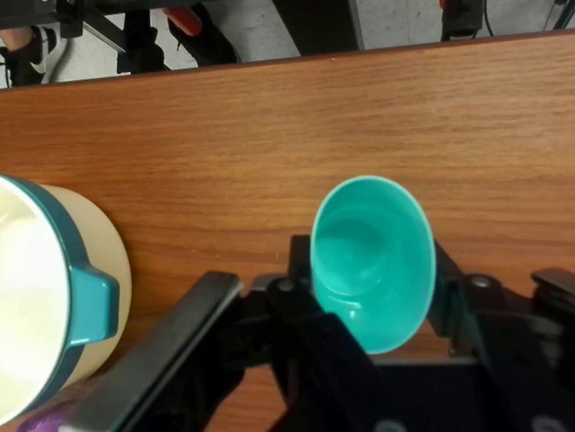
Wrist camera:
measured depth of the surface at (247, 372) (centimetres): 9.5
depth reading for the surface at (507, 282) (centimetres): 21.0
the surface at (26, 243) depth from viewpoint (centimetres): 27.2
